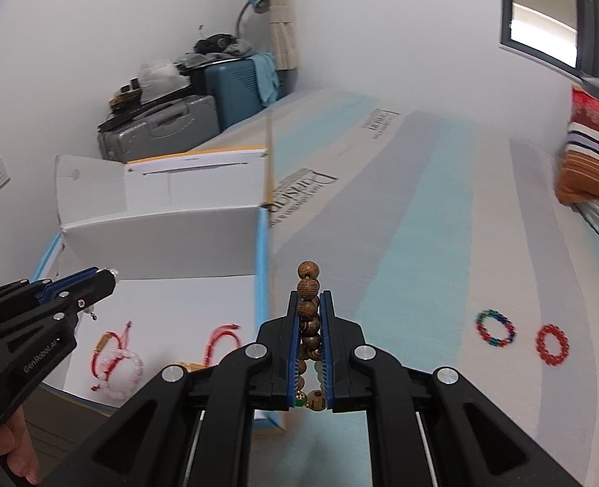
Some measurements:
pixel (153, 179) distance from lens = 0.504 meters
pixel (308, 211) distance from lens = 0.509 meters
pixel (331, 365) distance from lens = 0.071 meters
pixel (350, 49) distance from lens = 0.972 meters
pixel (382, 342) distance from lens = 0.298 meters
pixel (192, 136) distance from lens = 0.875 meters
